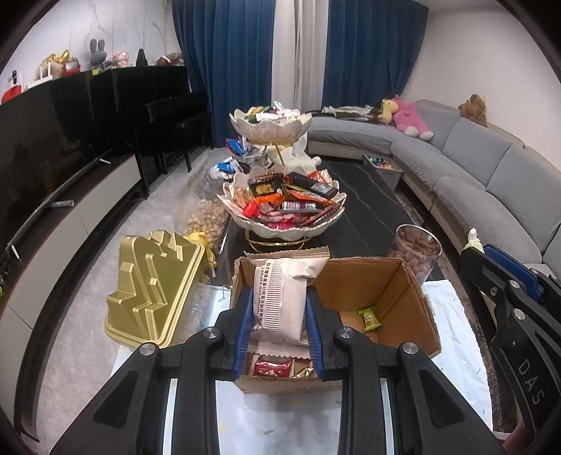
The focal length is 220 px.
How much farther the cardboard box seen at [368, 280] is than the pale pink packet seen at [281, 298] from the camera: 193 mm.
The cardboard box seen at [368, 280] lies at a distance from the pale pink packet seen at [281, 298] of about 237 mm.
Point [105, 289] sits 826 mm from the camera.
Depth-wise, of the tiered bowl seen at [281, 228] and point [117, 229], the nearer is the tiered bowl seen at [281, 228].
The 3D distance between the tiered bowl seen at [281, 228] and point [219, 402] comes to 335 mm.
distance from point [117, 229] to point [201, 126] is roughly 1393 mm
